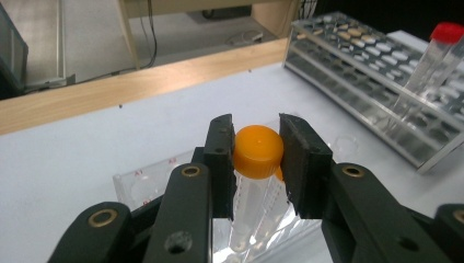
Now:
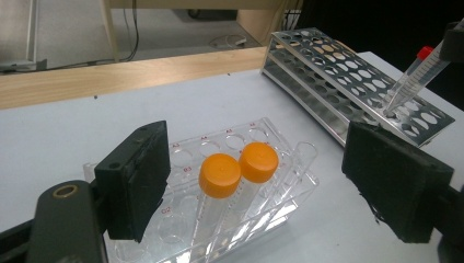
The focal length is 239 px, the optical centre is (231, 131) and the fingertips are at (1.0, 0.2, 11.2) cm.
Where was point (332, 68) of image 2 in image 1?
[360, 53]
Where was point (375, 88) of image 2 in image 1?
[413, 70]
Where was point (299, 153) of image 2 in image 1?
[337, 150]
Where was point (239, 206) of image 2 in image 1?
[275, 212]
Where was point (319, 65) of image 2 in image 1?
[345, 51]
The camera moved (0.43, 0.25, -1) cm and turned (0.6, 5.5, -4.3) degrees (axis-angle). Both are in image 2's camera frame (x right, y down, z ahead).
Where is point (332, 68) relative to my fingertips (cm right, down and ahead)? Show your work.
Match in image 1: (360, 53)
Lens distortion: small
Corrected for the turn = (360, 53) rotated by (-0.6, -5.5, 4.3) degrees = (336, 68)
Shift in x = 336 - 332 = 4 px, too small to triangulate
Estimated depth ≈ 32.1 cm
Right of the camera = (x - centre x) × depth / focal length = (332 - 231) × 32.1 / 239 = 13.6 cm
Down from the camera = (y - centre y) × depth / focal length = (68 - 131) × 32.1 / 239 = -8.5 cm
From the fingertips = (right, down, depth) - fingertips = (13.6, -8.5, 32.1) - (1.0, 0.2, 11.2) = (12.6, -8.7, 20.9) cm
Would the fingertips close on that exact spot? no
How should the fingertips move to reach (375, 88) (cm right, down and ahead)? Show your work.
Match in image 1: (413, 70)
Lens distortion: small
Corrected for the turn = (413, 70) rotated by (-0.6, -5.5, 4.3) degrees = (382, 89)
Shift in x = 382 - 375 = 7 px, too small to triangulate
Estimated depth ≈ 30.3 cm
Right of the camera ≈ 18.5 cm
Down from the camera ≈ -5.6 cm
From the fingertips = (right, down, depth) - fingertips = (18.5, -5.6, 30.3) - (1.0, 0.2, 11.2) = (17.5, -5.8, 19.1) cm
Would the fingertips close on that exact spot? no
